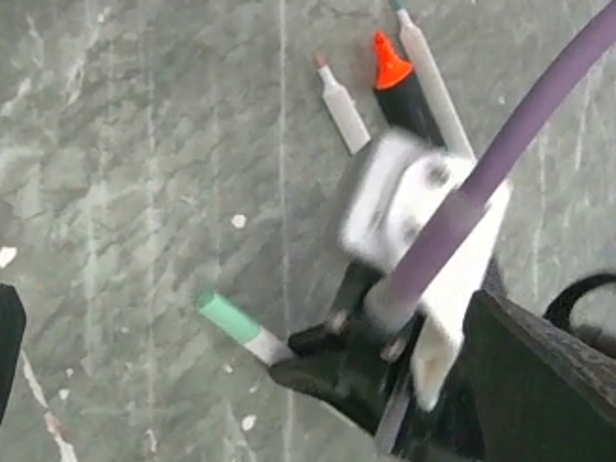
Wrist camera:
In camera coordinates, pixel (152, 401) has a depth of 347 millimetres.
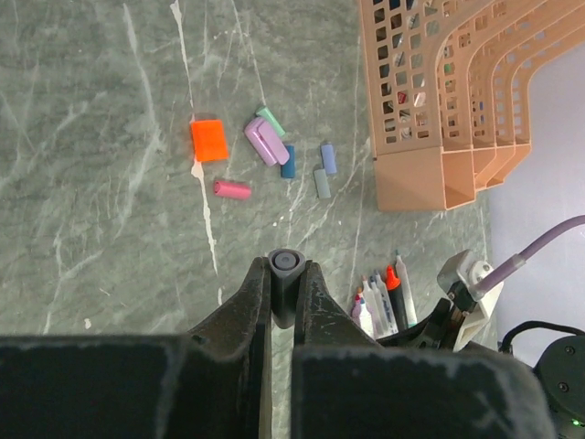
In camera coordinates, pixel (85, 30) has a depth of 263 millimetres.
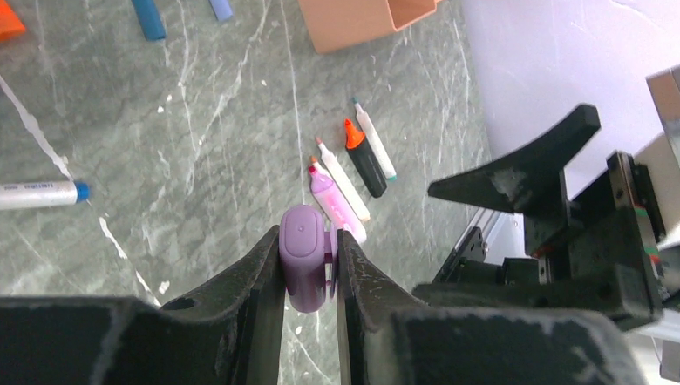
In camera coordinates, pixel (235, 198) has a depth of 297 millimetres.
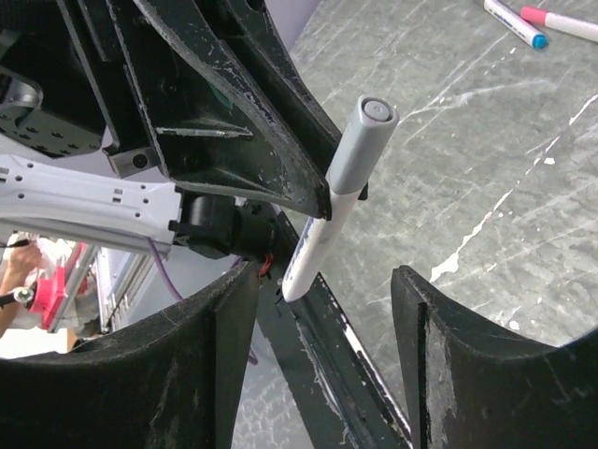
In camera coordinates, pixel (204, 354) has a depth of 96 millimetres.
